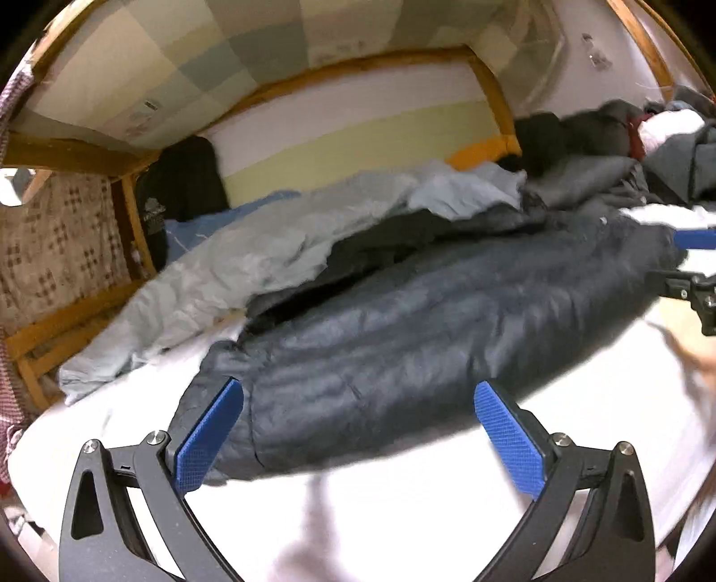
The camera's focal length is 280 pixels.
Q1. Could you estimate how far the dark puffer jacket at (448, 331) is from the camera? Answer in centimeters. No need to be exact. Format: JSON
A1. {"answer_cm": 15}

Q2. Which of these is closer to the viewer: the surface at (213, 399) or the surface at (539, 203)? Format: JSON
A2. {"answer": "surface at (213, 399)"}

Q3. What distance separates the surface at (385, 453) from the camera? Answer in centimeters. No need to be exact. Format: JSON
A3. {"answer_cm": 14}

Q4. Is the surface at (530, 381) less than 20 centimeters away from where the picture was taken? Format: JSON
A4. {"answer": true}

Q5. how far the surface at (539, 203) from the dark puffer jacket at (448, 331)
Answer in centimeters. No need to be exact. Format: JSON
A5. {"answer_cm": 43}

